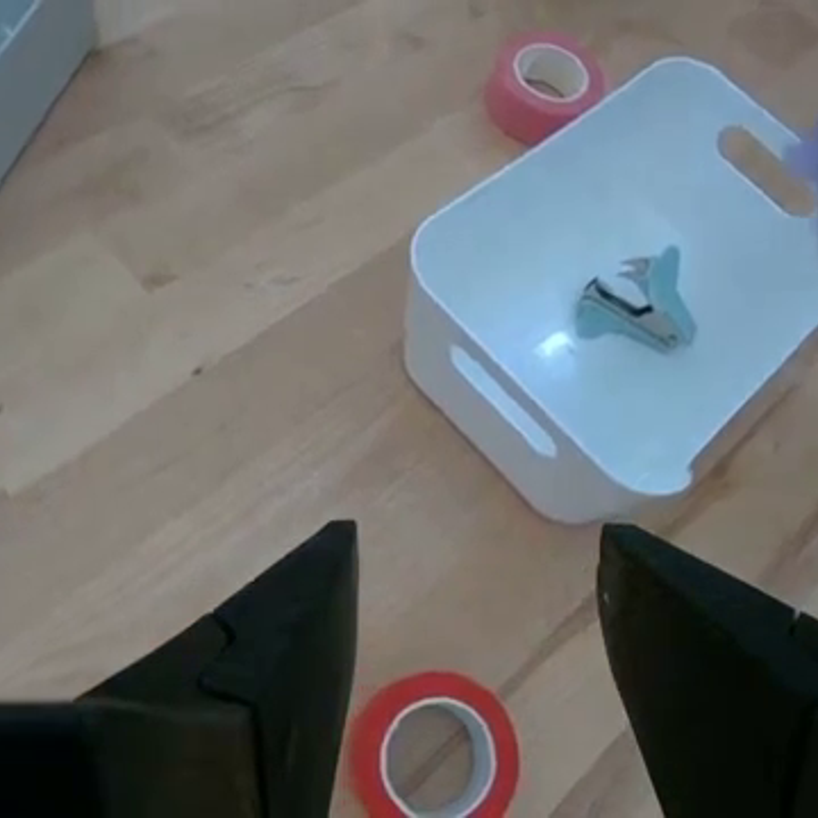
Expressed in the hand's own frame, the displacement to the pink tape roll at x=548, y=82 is 2.8 inches right, 3.6 inches up and 14.4 inches forward.
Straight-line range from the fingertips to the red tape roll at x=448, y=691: 7.3 inches.
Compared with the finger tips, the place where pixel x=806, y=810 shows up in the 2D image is lower.
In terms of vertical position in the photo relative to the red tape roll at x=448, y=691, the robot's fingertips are further up.
